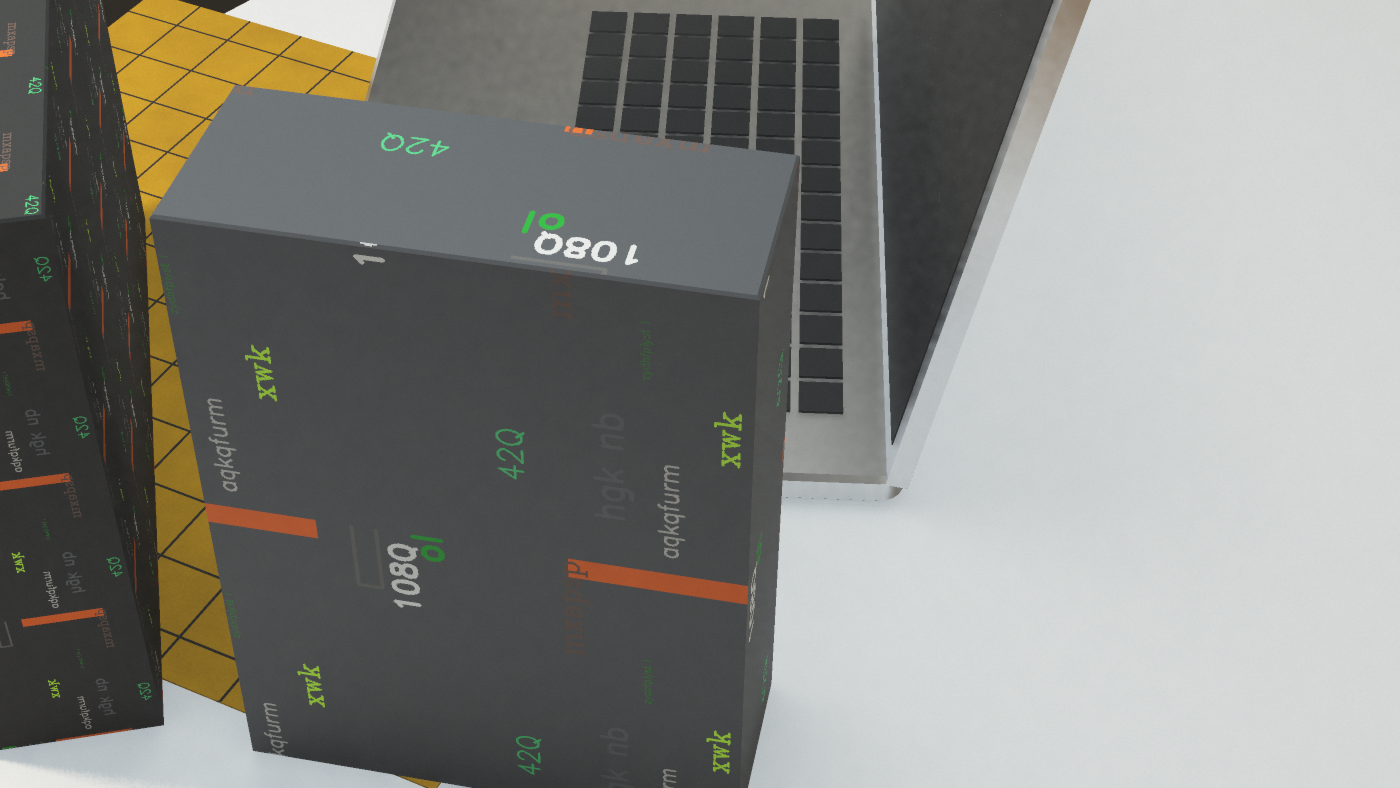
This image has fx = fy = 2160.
1. Which sits in front relative to the camera, pixel column 375, row 71 or pixel column 232, row 438? Tell me briefly.
Going with pixel column 232, row 438.
2. How far does the box at column 487, row 436 lie from the point of view of this shot? Tell me briefly.
56.0 cm from the camera.
3. Find the real distance, not the image one, between pixel column 676, row 745 and the box at column 487, row 436. Tell me briefly.
Somewhere around 12.4 cm.
4. Are the camera and pixel column 559, row 227 separated by more than 20 cm? Reply YES or NO.
YES
5. Quick check: how far is pixel column 232, row 438 from pixel column 375, row 71? Tell me briefly.
Straight line: 38.7 cm.
6. How far off is pixel column 359, row 276 from pixel column 559, row 227? Tell me briefly.
Looks like 5.1 cm.
